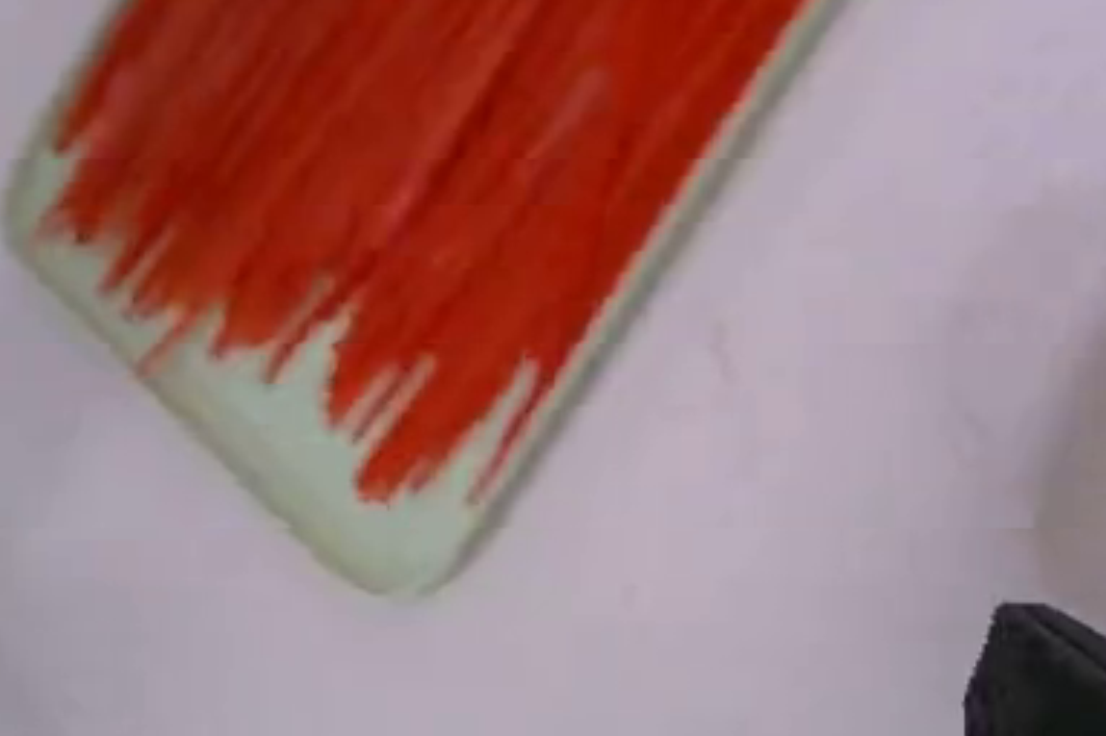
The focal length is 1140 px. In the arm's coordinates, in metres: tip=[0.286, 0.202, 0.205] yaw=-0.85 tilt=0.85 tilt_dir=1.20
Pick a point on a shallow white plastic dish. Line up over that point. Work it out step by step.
Shallow white plastic dish: at (270, 431)
Going straight down, the gripper lands at: (875, 614)
Gap right in the image ≈ -0.195 m
Gap up in the image ≈ 0.062 m
Image right, in the arm's axes = (cos(yaw), sin(yaw)) = (cos(-0.85), sin(-0.85)) = (0.660, -0.751)
Image up, in the arm's axes = (-sin(yaw), cos(yaw)) = (0.751, 0.660)
Move = gap right × image right + gap up × image up = -0.195 × (0.660, -0.751) + 0.062 × (0.751, 0.660) = (-0.082, 0.187) m
Target = tip + move = (0.286, 0.202) + (-0.082, 0.187) = (0.204, 0.389) m
Distance to move = √((-0.082)² + 0.187²) = 0.204 m
Lined up already (within 0.02 m)? 0.204 ≥ 0.02, so no
